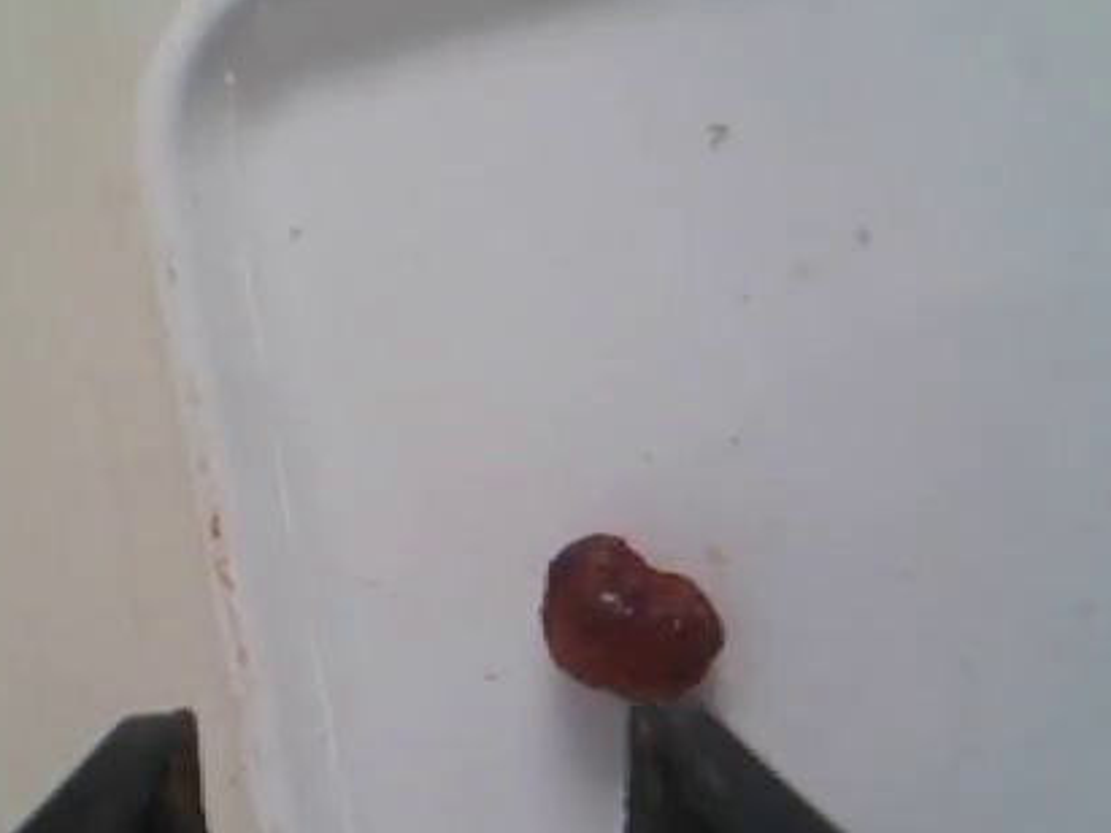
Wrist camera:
I'd like the distance from the camera to the wrinkled reddish-brown date. Use a full sentence.
=> The distance from the camera to the wrinkled reddish-brown date comes out to 17 centimetres.
what is distance of the tray to the camera
Tell me briefly.
=> The depth of the tray is 18 centimetres.
How about the wrinkled reddish-brown date, does it exceed 5.5 centimetres across? Reply YES or NO.
=> NO
